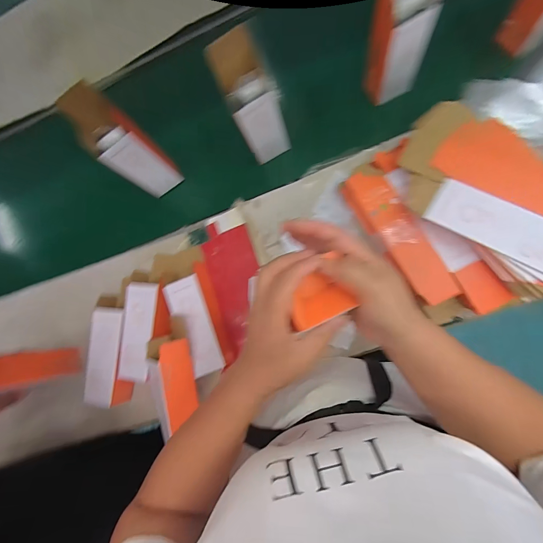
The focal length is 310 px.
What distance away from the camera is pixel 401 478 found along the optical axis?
7.68 inches

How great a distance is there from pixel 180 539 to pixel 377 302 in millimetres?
254

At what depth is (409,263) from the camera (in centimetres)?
45.6

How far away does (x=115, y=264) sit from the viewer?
26.07 inches

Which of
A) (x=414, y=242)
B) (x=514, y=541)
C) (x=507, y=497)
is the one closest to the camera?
(x=514, y=541)

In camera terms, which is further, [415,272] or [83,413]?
[83,413]

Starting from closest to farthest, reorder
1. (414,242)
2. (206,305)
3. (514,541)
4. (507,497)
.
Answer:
1. (514,541)
2. (507,497)
3. (414,242)
4. (206,305)

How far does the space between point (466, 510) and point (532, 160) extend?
463 millimetres

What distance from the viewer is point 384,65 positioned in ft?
1.652

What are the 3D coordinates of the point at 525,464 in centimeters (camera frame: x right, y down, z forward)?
(21.2, 16.1, 25.8)

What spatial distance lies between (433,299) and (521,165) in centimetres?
22.7

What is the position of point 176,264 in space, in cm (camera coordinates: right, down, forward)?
(-19.2, -1.4, 62.5)

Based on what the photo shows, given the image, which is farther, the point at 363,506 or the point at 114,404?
the point at 114,404

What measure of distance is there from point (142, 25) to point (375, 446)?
3.419 ft

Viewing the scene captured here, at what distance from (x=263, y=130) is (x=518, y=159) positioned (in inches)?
15.22

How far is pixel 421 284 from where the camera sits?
44.9 cm

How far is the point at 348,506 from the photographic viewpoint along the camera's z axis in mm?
190

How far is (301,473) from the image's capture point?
212mm

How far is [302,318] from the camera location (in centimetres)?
27.6

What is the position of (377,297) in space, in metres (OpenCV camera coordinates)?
(0.087, 0.022, 0.256)

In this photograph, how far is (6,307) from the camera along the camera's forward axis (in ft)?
2.312

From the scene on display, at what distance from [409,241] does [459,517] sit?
1.150 ft

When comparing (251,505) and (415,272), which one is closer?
(251,505)
